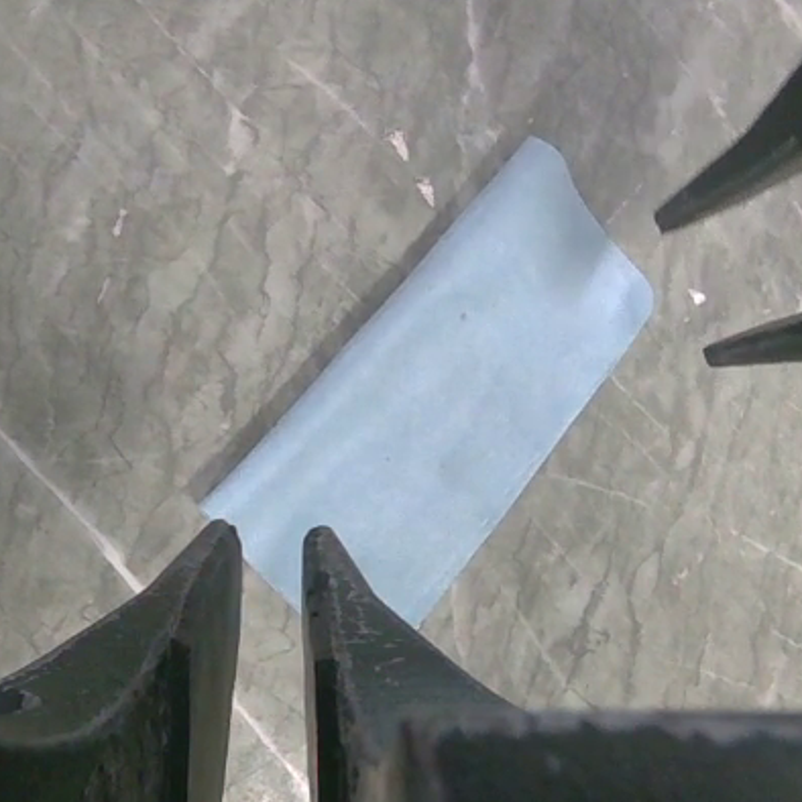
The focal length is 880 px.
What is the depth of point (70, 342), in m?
0.212
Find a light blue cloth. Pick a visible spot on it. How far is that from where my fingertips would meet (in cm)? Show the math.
Where the fingertips would meet: pixel (269, 538), depth ≈ 14.9 cm
Light blue cloth: pixel (399, 459), depth ≈ 23.4 cm
Forward = object depth − fingertip depth = 23.4 − 14.9 = 8.5 cm
Right of the fingertips ≈ 3.1 cm
Down from the fingertips ≈ -1.1 cm
Total distance = √(forward² + right² + down²) = √(8.5² + 3.1² + (-1.1)²) = 9.1 cm
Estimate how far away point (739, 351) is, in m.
0.195
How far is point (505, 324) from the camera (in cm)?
24.4
